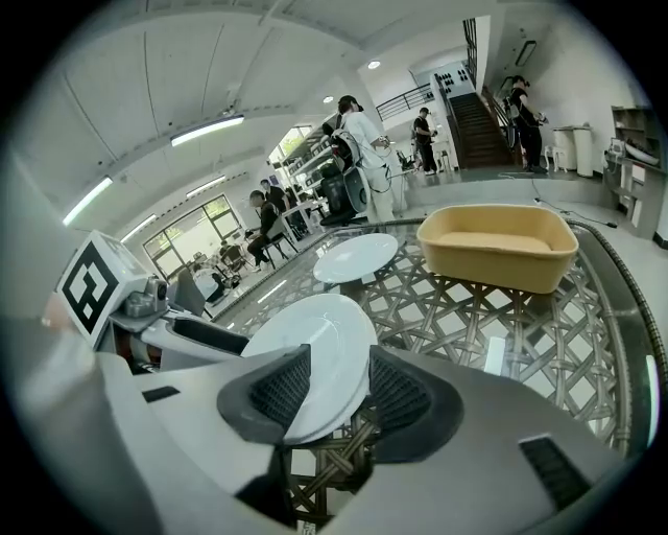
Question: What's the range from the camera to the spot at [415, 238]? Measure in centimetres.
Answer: 27.2

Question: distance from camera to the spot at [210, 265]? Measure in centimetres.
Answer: 285.9

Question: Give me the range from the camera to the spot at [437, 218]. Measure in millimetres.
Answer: 198

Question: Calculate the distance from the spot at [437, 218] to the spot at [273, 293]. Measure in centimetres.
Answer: 33.0

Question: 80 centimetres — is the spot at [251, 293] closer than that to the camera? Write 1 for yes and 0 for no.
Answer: 1

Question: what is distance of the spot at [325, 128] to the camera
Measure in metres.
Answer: 1.948

